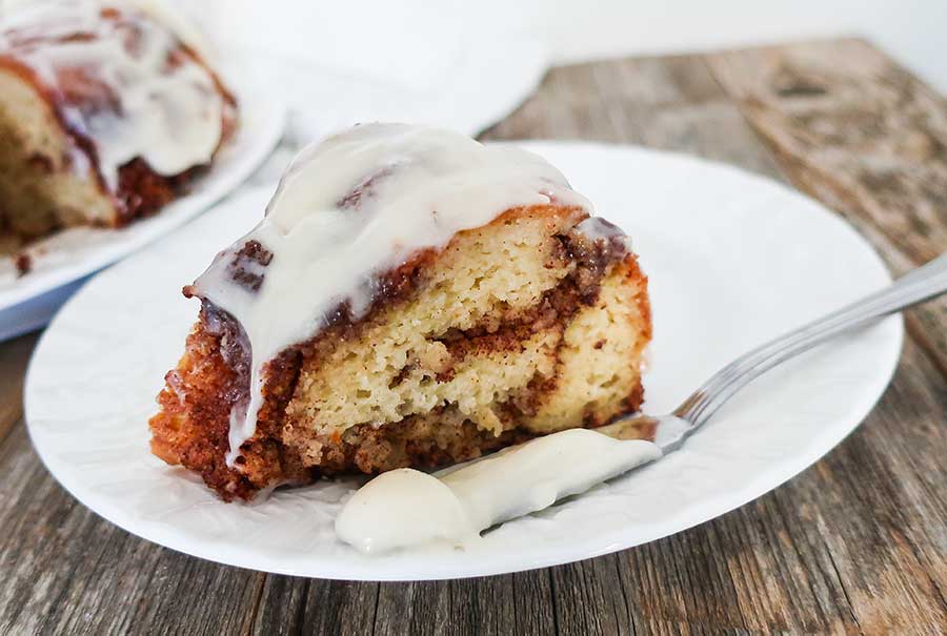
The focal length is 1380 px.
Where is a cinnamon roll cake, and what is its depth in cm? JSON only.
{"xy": [403, 318], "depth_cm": 27.3}
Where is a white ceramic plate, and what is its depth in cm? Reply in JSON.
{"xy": [701, 326], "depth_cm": 31.6}
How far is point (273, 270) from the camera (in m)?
0.265
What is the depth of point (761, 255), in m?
0.334
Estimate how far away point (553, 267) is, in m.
0.282
